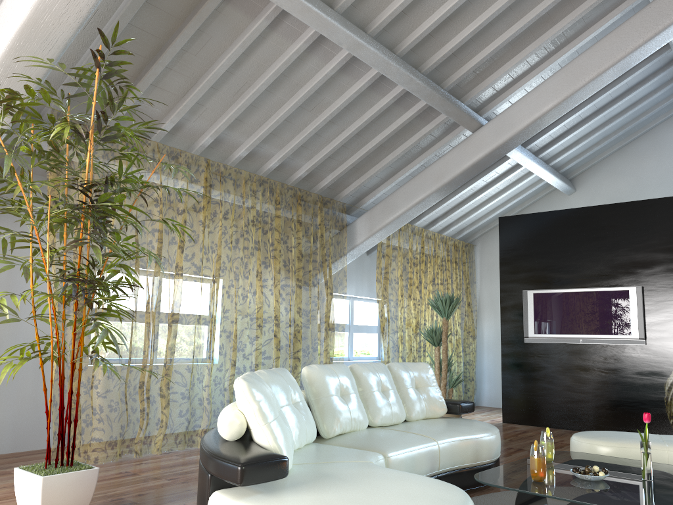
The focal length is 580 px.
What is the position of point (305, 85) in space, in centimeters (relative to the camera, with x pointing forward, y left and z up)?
(511, 27, 147)

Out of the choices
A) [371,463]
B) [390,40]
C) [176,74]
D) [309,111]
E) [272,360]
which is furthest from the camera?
[272,360]

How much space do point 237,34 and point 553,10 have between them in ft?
9.71

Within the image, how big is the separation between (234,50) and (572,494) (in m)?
3.69

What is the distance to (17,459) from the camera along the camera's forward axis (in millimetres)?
4433

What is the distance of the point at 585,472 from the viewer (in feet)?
9.30

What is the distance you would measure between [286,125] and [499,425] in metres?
4.31

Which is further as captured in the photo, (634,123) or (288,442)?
(634,123)

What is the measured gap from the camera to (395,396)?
4018 millimetres

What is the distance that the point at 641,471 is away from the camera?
307 cm

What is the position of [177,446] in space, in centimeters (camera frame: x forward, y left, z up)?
(867, 236, -289)

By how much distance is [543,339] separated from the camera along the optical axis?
7012 mm

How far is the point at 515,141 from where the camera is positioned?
607 centimetres

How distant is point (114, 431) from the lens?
8.56 metres

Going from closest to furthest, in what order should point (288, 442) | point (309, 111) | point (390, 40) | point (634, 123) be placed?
point (288, 442) → point (390, 40) → point (309, 111) → point (634, 123)

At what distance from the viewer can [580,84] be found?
18.3 feet

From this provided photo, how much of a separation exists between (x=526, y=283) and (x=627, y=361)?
57.0 inches

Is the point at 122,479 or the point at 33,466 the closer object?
the point at 33,466

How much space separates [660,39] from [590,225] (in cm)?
227

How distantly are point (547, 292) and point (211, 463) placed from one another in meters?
5.70

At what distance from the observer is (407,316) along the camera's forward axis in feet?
59.4

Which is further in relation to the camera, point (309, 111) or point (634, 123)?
point (634, 123)

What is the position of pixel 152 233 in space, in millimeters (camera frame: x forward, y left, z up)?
(9787, 3084, 315)
